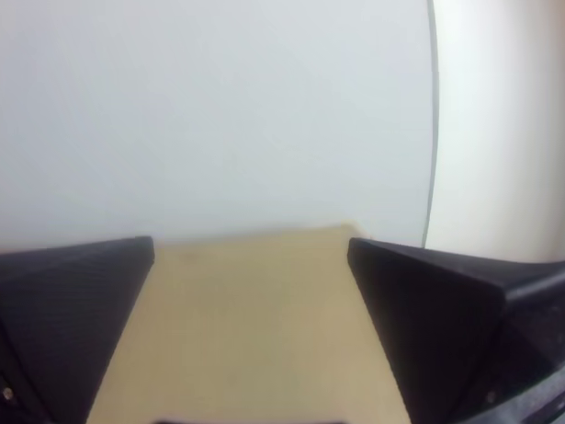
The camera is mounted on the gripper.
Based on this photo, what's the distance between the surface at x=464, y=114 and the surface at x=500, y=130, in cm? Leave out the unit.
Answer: 18.8
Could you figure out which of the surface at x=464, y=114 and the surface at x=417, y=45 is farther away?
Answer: surface at x=464, y=114
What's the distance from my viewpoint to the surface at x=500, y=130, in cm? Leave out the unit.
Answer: 78.9
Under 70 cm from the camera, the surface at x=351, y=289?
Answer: Yep.
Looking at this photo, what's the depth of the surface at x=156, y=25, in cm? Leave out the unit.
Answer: 50.1
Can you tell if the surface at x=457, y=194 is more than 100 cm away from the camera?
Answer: Nope.
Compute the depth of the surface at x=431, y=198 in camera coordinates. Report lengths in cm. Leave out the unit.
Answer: 80.9
